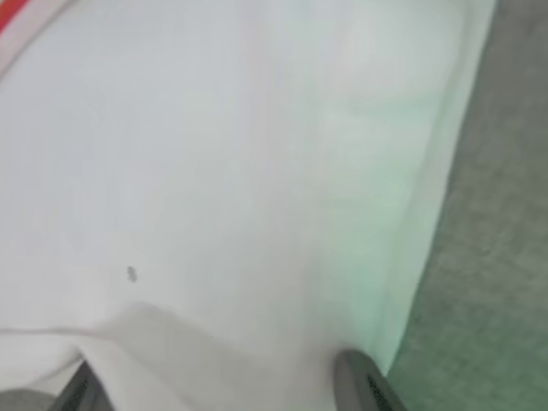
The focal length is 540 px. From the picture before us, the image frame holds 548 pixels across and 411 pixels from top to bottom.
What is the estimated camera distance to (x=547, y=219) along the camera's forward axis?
9.5 centimetres

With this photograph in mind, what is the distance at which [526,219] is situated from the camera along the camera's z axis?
9.6cm

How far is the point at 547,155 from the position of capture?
0.316ft

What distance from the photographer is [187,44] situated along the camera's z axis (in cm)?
10.2
